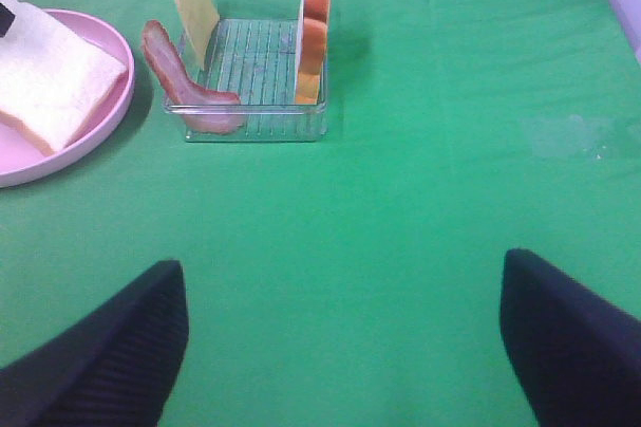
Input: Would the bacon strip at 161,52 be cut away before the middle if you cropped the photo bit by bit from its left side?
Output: yes
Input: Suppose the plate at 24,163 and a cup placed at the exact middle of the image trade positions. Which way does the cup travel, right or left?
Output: left
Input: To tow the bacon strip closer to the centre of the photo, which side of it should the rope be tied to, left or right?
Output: right
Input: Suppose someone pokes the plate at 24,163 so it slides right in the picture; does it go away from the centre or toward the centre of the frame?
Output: toward the centre
